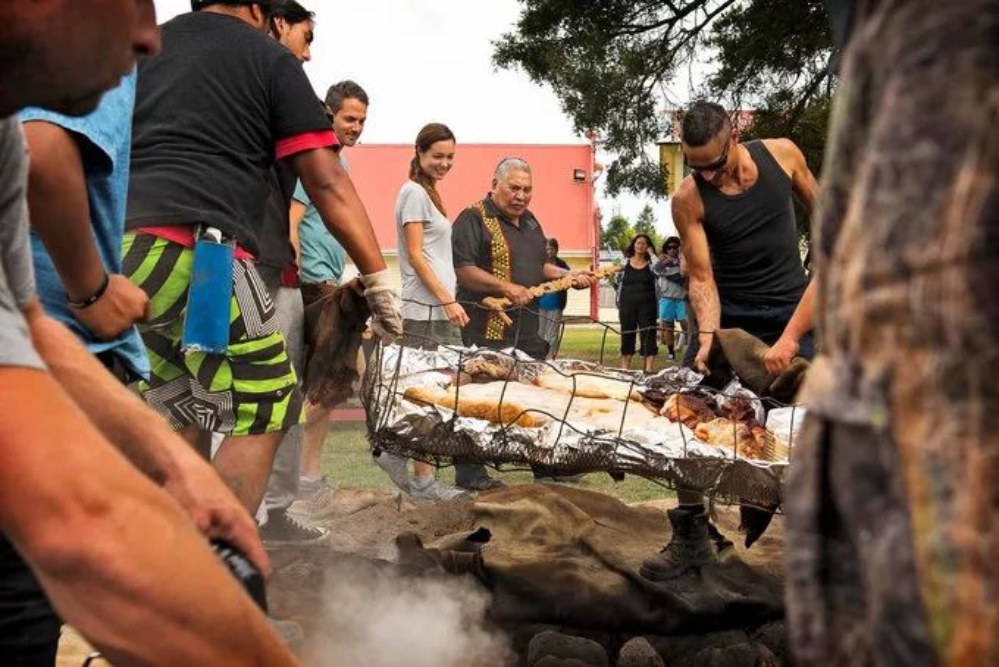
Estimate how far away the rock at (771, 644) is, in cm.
390.0
